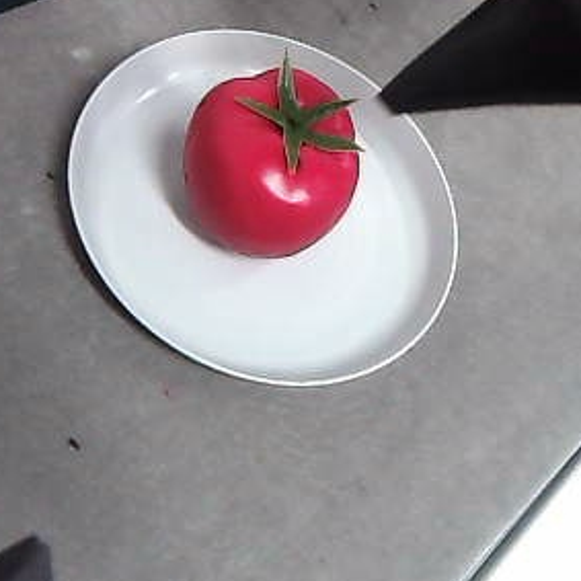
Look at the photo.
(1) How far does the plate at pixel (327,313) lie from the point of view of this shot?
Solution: 44.1 cm
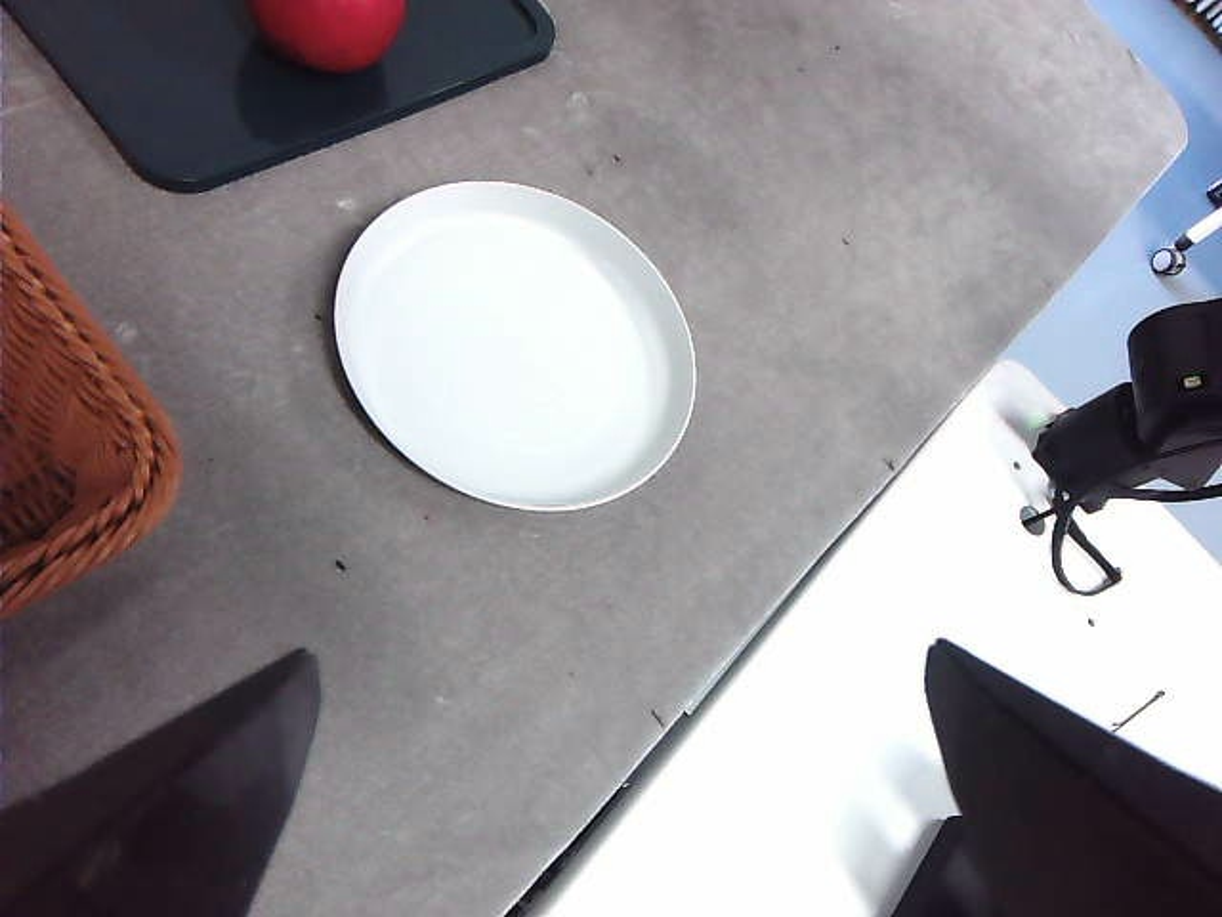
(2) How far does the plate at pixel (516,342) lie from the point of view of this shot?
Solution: 45.0 cm
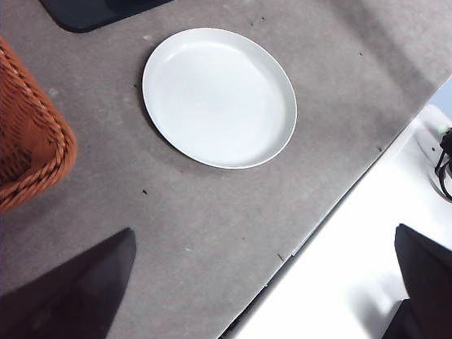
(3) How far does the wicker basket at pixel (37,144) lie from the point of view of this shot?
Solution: 32.1 cm
